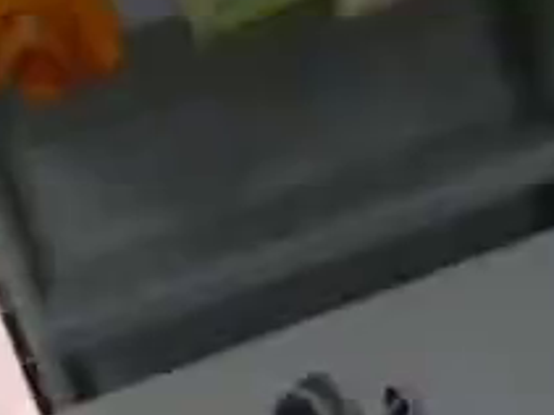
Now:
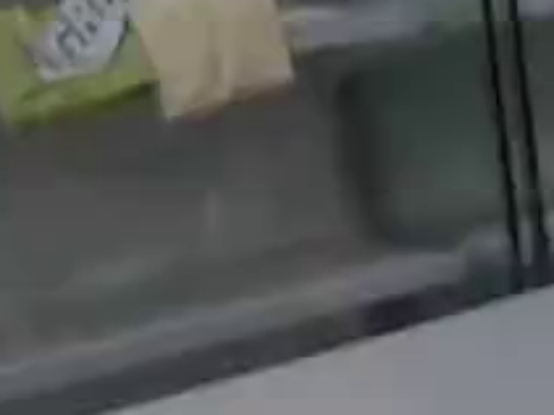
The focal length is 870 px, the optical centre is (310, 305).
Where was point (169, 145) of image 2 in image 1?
[331, 45]
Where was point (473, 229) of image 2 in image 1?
out of view
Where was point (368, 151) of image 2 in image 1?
[528, 28]
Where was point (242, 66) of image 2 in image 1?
out of view
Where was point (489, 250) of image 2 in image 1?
out of view
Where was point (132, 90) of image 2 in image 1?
out of view
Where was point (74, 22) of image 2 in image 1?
out of view
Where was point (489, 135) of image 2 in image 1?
out of view
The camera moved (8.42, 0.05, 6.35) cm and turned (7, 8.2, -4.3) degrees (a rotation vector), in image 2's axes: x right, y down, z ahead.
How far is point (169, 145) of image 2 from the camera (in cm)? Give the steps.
Same point in image 1: (331, 45)
Lens distortion: small
Without the rotation = (331, 45) rotated by (-7, -8.2, 4.3) degrees = (222, 154)
Shift in x = 222 - 169 = 53 px
Pixels from centre = 222 - 310 = -88 px
Depth = (focal length × move right - pixels from centre × move ahead) / shift = (870 × 8.42 - (-88) × 6.35) / 53 = (7325.4 - (-558.8)) / 53 = 7884.2 / 53 = 148.8 cm
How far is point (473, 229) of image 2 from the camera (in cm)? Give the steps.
Same point in image 1: out of view, so can't triangulate
Estimated depth ≈ 128.9 cm
